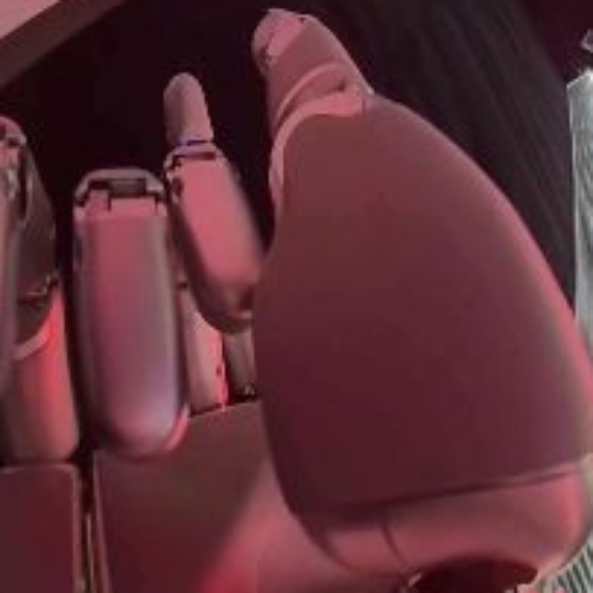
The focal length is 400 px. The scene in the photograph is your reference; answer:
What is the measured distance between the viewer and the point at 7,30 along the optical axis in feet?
0.61

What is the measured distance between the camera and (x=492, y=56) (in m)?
1.67

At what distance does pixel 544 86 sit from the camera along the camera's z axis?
227.4cm

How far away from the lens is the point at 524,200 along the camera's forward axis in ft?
5.45

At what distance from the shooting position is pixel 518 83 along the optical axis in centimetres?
187.9

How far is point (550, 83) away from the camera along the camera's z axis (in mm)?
2428

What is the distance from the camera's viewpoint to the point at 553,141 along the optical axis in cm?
219.7
